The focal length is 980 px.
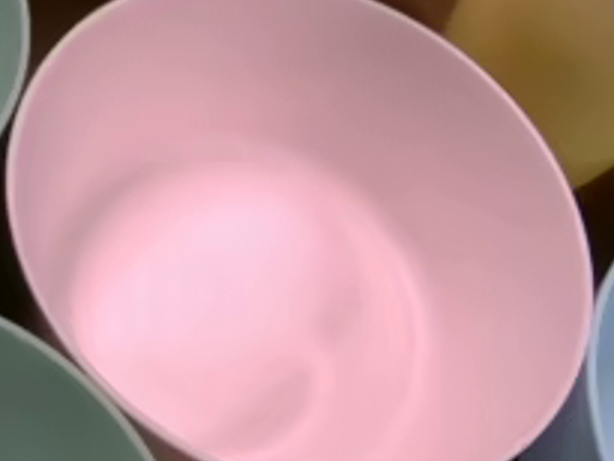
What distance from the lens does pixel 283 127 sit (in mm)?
251

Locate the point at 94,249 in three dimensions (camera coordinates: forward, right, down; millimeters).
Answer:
(224, -50, 4)

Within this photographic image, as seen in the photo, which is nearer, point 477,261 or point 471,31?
point 477,261

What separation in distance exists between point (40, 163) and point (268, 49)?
6.6cm

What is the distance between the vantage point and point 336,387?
0.23 m

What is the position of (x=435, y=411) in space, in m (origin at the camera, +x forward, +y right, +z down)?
(0.222, 0.028, 0.041)

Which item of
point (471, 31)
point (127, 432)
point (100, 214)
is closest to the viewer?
point (127, 432)

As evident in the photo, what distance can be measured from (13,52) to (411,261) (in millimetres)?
110

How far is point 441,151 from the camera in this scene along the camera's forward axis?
23.9 cm

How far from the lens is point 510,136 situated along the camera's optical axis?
22.7cm

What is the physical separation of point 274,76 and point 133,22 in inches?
1.66

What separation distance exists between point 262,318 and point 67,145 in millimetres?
61

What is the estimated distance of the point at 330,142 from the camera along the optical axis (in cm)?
25.1

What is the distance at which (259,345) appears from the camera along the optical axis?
0.23 meters

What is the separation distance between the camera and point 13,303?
8.31 inches

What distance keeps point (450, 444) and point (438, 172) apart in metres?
0.07

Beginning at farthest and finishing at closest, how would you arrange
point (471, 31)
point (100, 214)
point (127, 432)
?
1. point (471, 31)
2. point (100, 214)
3. point (127, 432)

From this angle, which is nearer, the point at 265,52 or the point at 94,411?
the point at 94,411

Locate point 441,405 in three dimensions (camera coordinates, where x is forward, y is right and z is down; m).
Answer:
(0.222, 0.029, 0.039)

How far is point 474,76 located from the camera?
0.753 ft

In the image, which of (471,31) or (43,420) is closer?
(43,420)

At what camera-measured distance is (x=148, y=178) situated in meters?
0.24
